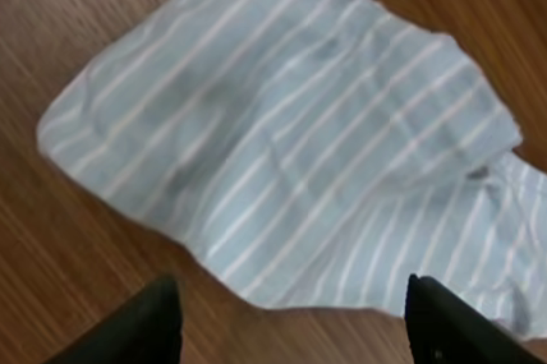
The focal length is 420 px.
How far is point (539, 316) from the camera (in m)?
0.171
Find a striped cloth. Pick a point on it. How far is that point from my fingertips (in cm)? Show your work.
Where the fingertips would meet: pixel (303, 294), depth ~ 9.5 cm
Striped cloth: pixel (286, 125), depth ~ 14.6 cm
Forward = object depth - fingertip depth = 14.6 - 9.5 = 5.1 cm
Right of the fingertips ~ -0.6 cm
Down from the fingertips ~ -4.0 cm
Distance = sqrt(forward**2 + right**2 + down**2) = sqrt(5.1**2 + (-0.6)**2 + (-4.0)**2) = 6.5 cm
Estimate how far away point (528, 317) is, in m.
0.170
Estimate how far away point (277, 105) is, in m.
0.148
